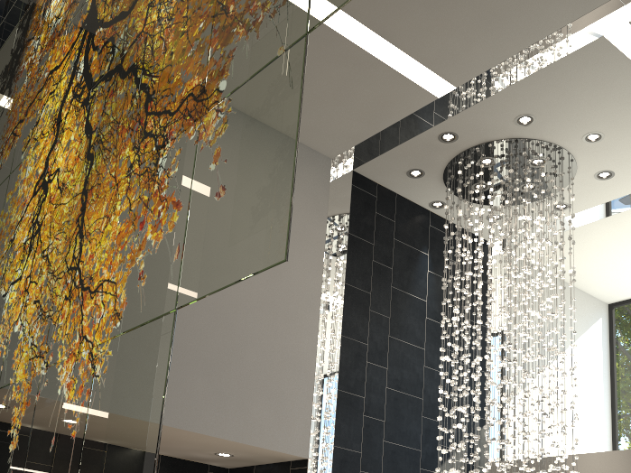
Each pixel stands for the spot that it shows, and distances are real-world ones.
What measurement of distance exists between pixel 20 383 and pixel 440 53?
502cm

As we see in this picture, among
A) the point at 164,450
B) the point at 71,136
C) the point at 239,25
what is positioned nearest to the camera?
the point at 239,25

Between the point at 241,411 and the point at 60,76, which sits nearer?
the point at 60,76

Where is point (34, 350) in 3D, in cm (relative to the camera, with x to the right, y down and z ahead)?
(-101, 40, 271)

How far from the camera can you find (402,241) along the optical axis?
28.6ft

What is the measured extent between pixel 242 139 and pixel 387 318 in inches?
252

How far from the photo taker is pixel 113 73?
9.64 ft

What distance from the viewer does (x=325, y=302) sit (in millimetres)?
7687

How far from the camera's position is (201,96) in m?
2.26

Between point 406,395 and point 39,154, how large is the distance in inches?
217

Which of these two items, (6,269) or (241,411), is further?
(241,411)

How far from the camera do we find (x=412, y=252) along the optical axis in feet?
28.8

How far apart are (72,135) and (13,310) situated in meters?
0.73

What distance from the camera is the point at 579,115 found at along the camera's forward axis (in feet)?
24.5

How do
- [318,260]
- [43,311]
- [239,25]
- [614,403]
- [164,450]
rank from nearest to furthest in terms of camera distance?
[239,25], [43,311], [164,450], [318,260], [614,403]

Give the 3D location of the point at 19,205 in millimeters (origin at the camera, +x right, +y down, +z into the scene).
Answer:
(-1310, -138, 3441)

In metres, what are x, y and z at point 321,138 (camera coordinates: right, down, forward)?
(0.05, -0.94, 8.03)

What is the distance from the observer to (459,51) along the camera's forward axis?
22.3ft

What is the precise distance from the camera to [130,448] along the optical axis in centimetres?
191

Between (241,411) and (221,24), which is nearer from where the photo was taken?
(221,24)

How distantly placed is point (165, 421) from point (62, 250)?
3622 mm

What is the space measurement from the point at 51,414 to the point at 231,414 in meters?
4.27

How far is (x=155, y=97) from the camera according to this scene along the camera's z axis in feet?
8.31
